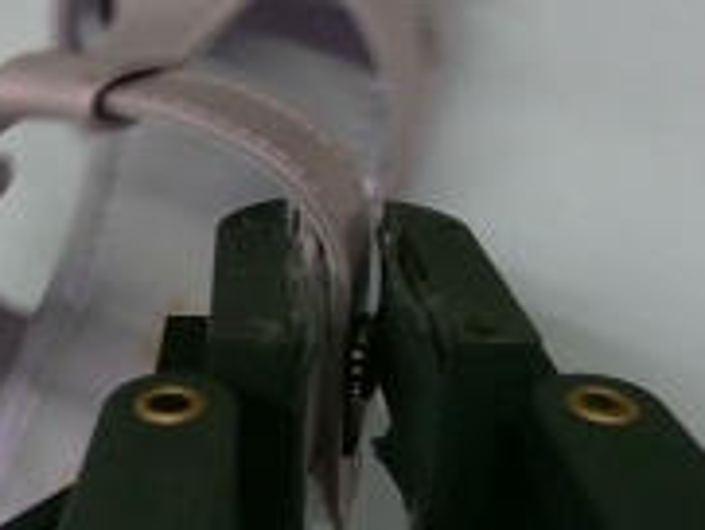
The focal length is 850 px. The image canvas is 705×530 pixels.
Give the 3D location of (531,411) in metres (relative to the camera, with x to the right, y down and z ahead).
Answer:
(0.015, 0.012, 0.074)

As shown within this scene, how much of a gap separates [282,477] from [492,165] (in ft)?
0.337

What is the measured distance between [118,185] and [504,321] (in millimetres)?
109

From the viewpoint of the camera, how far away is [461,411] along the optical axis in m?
0.077

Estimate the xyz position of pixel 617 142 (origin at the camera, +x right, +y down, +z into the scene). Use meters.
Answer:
(0.050, -0.024, 0.166)

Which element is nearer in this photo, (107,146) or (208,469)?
(208,469)

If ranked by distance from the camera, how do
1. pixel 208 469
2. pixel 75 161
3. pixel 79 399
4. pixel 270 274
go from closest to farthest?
pixel 208 469 → pixel 270 274 → pixel 79 399 → pixel 75 161

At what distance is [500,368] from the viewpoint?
77mm

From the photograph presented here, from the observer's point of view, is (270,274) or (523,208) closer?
(270,274)

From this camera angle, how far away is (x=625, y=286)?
15.5cm

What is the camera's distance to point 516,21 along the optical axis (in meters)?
0.179

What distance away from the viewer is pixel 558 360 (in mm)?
150

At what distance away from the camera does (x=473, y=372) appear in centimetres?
7.6

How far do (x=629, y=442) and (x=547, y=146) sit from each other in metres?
0.106

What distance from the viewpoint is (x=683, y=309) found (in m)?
0.153

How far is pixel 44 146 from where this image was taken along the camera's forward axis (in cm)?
17.2

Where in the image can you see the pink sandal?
(216, 122)
